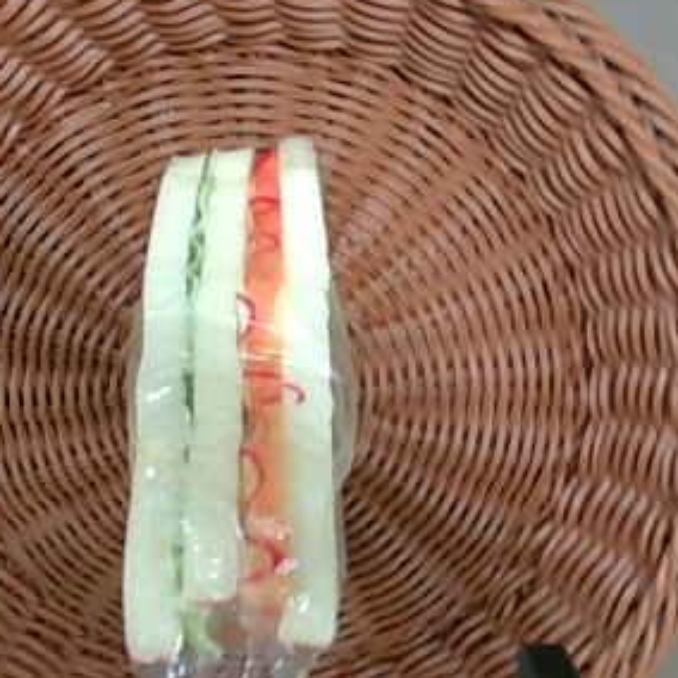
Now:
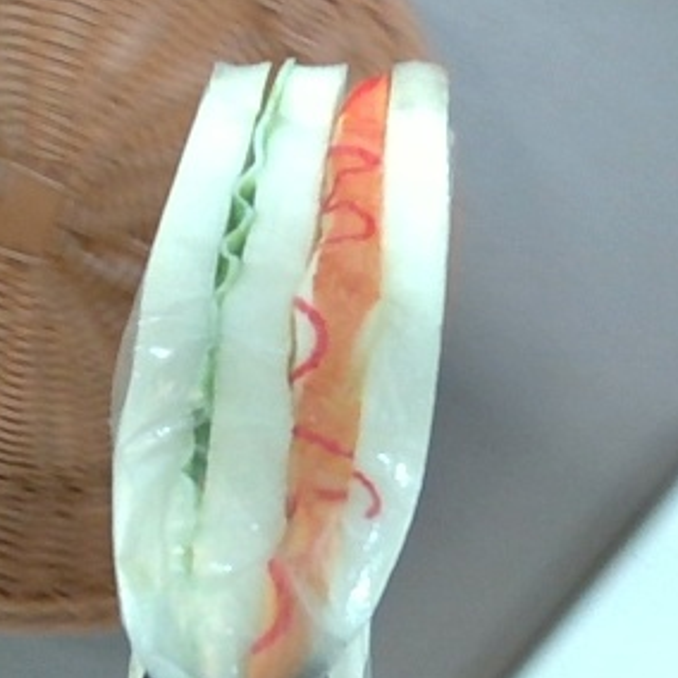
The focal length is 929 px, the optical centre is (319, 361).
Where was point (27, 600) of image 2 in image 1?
out of view
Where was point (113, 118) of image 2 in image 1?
[344, 283]
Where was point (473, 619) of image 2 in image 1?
out of view
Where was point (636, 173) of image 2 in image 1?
out of view
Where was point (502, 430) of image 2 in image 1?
out of view
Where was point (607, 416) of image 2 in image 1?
out of view
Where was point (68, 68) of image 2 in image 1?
hidden
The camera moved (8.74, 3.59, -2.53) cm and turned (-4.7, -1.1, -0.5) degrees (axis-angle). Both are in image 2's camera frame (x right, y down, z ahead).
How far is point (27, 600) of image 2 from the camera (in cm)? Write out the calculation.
In image 1: out of view, so can't triangulate
Depth by eye: about 33.5 cm
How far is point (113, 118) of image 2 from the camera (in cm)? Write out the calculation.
In image 1: (344, 283)
Lens distortion: small
With the camera's turn undone = (344, 283) rotated by (4.7, 1.1, 0.5) degrees = (363, 206)
Parallax in x = 363 - 113 = 250 px
Pixels from centre = 363 - 319 = 44 px
Depth = (focal length * move right - pixels from centre * move ahead) / parallax = (929 * 8.74 - 44 * (-2.53)) / 250 = (8119.46 - (-111.32)) / 250 = 8230.78 / 250 = 32.9 cm
